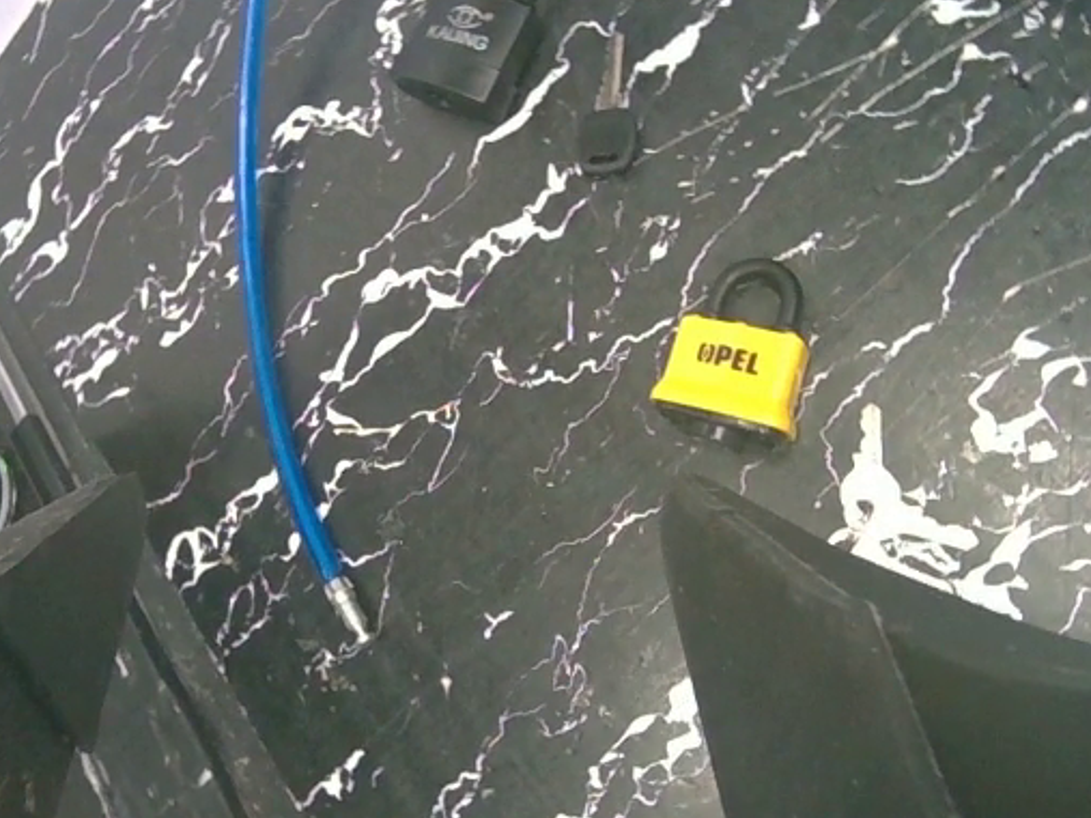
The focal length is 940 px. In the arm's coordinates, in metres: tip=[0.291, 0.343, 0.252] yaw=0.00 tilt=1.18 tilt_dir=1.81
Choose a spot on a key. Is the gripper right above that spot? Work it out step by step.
Key: at (610, 125)
Spot straight below the gripper: (704, 547)
Offset right in the image ≈ -0.021 m
Offset up in the image ≈ 0.172 m
Image right, in the arm's axes = (cos(yaw), sin(yaw)) = (cos(0.00), sin(0.00)) = (1.000, 0.000)
Image up, in the arm's axes = (-sin(yaw), cos(yaw)) = (0.000, 1.000)
Move = offset right * image right + offset up * image up = -0.021 * (1.000, 0.000) + 0.172 * (0.000, 1.000) = (-0.021, 0.172) m
Goal = tip + move = (0.291, 0.343) + (-0.021, 0.172) = (0.270, 0.515) m
Distance to move = sqrt((-0.021)^2 + 0.172^2) = 0.173 m
Lined up (within 0.02 m)? 0.173 >= 0.02, so no
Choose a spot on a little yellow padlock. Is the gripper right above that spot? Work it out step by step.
Little yellow padlock: at (730, 384)
Spot straight below the gripper: (704, 547)
Offset right in the image ≈ 0.021 m
Offset up in the image ≈ 0.053 m
Image right, in the arm's axes = (cos(yaw), sin(yaw)) = (cos(0.00), sin(0.00)) = (1.000, 0.000)
Image up, in the arm's axes = (-sin(yaw), cos(yaw)) = (0.000, 1.000)
Move = offset right * image right + offset up * image up = 0.021 * (1.000, 0.000) + 0.053 * (0.000, 1.000) = (0.021, 0.053) m
Goal = tip + move = (0.291, 0.343) + (0.021, 0.053) = (0.312, 0.396) m
Distance to move = sqrt(0.021^2 + 0.053^2) = 0.057 m
Lined up (within 0.02 m)? 0.057 >= 0.02, so no
